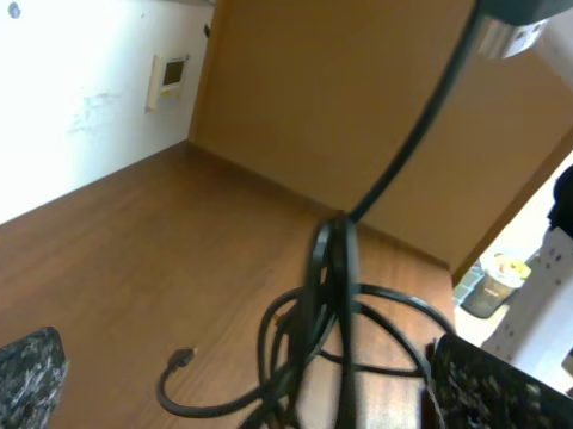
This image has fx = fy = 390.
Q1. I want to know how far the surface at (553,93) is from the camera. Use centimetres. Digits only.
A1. 81.3

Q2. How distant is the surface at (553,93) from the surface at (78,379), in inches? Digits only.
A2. 38.3

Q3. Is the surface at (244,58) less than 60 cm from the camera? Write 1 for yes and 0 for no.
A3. 0

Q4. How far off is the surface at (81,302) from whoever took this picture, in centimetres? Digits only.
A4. 53.8

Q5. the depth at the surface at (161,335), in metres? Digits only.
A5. 0.541

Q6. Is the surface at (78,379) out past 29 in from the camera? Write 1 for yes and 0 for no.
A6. 0

